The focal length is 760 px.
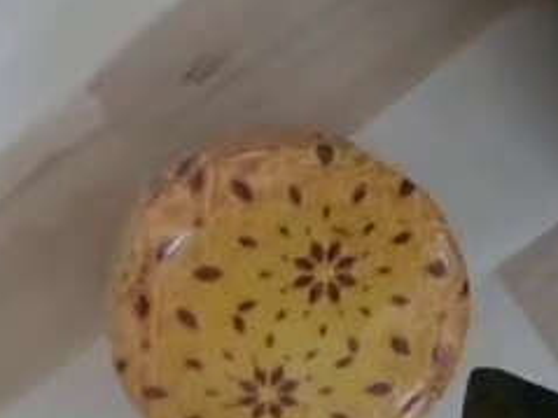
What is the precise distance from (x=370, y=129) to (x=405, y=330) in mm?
51

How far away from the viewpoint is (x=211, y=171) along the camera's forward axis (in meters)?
0.125

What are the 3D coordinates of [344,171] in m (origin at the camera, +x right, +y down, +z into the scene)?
(0.010, -0.006, 0.128)

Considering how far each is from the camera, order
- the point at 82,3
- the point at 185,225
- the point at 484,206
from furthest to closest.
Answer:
the point at 484,206
the point at 82,3
the point at 185,225

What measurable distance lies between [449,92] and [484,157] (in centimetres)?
1.6

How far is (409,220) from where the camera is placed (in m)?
0.131

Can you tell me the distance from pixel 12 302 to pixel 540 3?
12.8cm

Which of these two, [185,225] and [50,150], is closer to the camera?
[185,225]

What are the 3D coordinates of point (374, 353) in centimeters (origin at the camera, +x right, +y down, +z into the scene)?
(1.6, 2.5, 13.3)

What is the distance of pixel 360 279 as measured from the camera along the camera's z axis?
13.0 cm

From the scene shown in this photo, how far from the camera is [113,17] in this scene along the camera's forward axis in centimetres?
15.4

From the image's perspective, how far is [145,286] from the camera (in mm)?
125

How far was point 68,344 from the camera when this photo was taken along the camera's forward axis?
16.5 centimetres

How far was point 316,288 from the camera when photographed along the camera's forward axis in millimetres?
129

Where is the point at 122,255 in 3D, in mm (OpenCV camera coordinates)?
(-27, 8, 129)

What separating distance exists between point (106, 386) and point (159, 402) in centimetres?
4.4

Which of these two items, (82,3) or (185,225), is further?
(82,3)

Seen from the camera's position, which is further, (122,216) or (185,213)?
(122,216)

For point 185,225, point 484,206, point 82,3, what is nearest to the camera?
point 185,225

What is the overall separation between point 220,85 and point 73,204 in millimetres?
40

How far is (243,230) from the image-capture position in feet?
0.410

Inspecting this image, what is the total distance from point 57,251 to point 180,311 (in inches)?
1.89

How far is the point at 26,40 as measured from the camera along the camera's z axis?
15.1 centimetres
